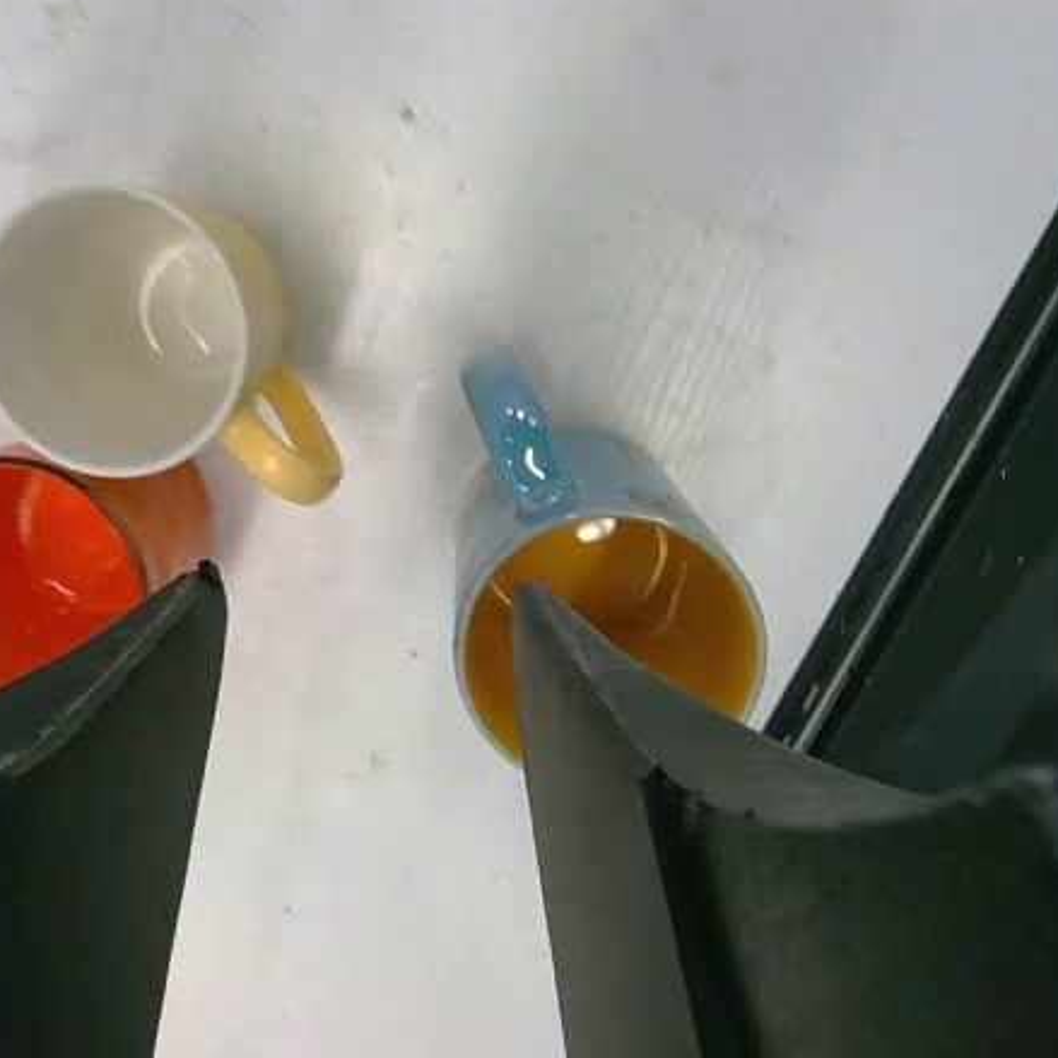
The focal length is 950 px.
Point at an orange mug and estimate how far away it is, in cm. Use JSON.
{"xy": [20, 553], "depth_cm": 35.8}
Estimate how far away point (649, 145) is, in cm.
32.8
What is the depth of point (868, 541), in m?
0.357
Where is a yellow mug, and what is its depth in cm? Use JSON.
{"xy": [126, 324], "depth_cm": 34.1}
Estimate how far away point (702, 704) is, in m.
0.093
